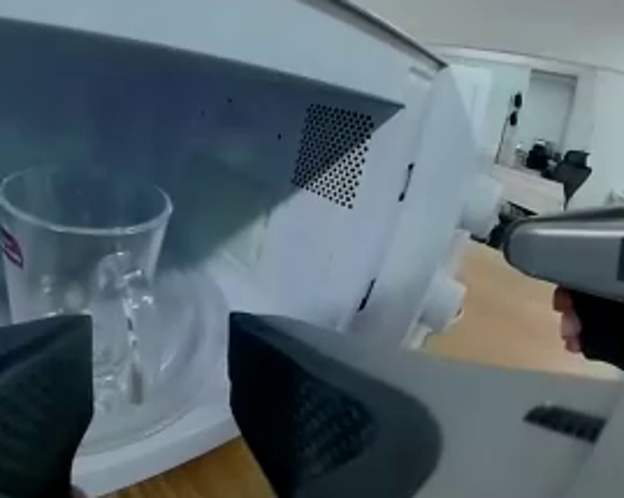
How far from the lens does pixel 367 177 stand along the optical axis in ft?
0.727

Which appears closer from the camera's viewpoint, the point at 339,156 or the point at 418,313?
the point at 339,156

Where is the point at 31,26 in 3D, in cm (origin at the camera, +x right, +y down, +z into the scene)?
(-5.6, -4.5, 4.6)

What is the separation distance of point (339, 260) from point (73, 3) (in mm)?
218

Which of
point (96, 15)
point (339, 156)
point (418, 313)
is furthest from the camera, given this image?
point (418, 313)

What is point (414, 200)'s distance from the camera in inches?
9.35

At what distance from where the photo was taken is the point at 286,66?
106 mm

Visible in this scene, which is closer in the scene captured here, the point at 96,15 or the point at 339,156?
the point at 96,15

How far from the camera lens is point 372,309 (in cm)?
26.9

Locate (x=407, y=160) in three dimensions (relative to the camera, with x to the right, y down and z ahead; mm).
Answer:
(58, -50, 219)

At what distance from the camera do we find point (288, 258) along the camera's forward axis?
0.879ft

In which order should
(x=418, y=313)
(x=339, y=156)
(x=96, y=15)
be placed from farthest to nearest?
1. (x=418, y=313)
2. (x=339, y=156)
3. (x=96, y=15)

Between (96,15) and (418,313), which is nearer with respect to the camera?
(96,15)

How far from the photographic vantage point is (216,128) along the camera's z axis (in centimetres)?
28.1

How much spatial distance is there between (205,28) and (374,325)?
0.236 m

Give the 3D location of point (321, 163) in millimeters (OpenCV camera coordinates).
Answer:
(8, -55, 235)

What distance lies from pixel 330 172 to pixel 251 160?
7.0 centimetres

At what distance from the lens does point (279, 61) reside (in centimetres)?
10.2

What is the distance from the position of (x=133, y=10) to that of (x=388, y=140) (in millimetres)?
172

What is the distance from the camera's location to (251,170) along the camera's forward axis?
270 mm

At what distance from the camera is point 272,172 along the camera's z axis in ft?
0.849

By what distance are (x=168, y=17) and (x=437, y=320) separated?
0.905 feet

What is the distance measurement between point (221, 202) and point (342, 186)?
0.114 metres
